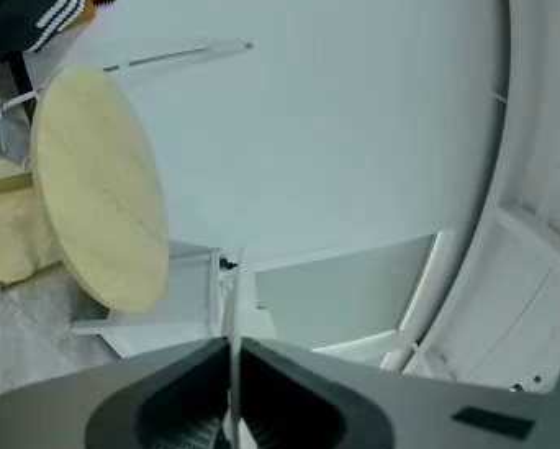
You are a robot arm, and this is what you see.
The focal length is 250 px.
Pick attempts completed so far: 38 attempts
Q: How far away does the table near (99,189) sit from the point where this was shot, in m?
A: 0.37 metres.
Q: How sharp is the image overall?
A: Somewhat soft and slightly blurry
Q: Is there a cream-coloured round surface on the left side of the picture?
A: Yes, there is a cream-coloured round surface on the left.
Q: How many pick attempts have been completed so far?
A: 38 pick attempts have been completed so far.
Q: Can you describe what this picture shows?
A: A sideways, wide-angle view of a pale room with a cream round-topped object, white furniture, light walls and a dark gripper at the bottom edge.
